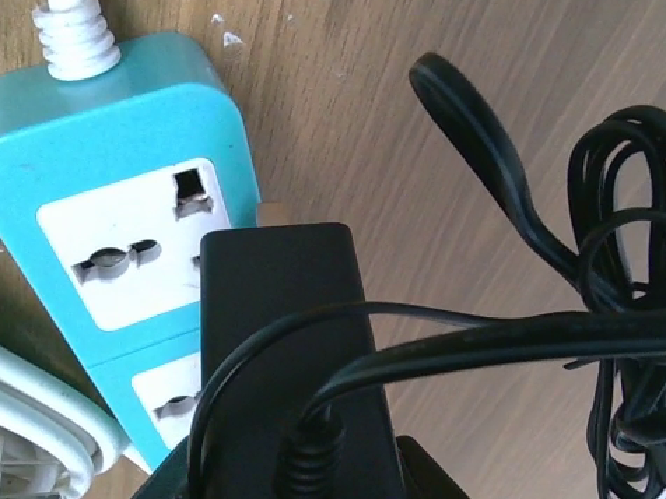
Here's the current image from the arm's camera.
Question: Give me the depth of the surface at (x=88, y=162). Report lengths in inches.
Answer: The z-distance from the camera to the surface at (x=88, y=162) is 3.7 in.

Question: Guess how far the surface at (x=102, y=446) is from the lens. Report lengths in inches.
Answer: In this image, the depth of the surface at (x=102, y=446) is roughly 6.1 in.

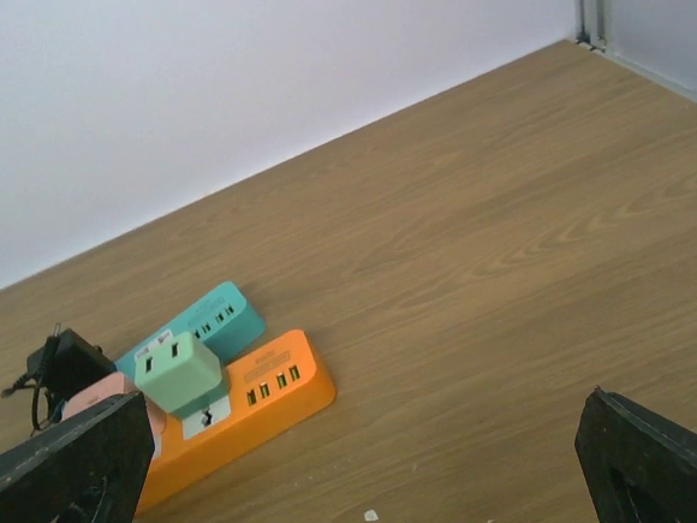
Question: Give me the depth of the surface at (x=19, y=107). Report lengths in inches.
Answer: The z-distance from the camera to the surface at (x=19, y=107) is 20.4 in.

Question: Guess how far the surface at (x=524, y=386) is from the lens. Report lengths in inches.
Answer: In this image, the depth of the surface at (x=524, y=386) is roughly 10.6 in.

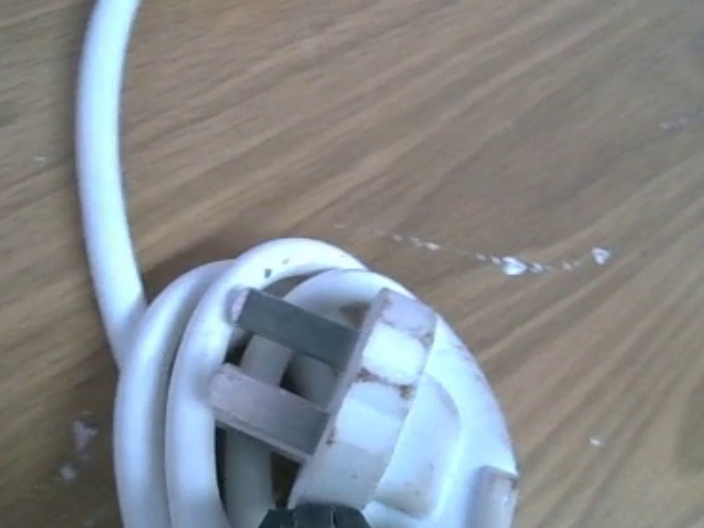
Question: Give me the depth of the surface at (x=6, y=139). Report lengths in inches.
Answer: The z-distance from the camera to the surface at (x=6, y=139) is 5.1 in.

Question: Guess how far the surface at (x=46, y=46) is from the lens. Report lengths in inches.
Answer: In this image, the depth of the surface at (x=46, y=46) is roughly 5.5 in.

